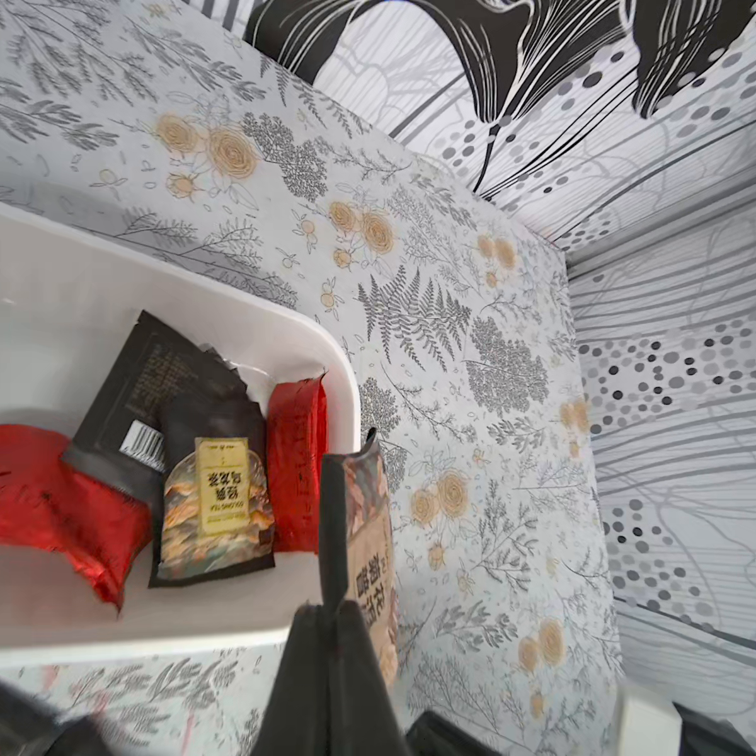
Could you tell me whether the tan label at (223, 463) would fit into a gap 20mm wide? Answer in JSON.
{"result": false}

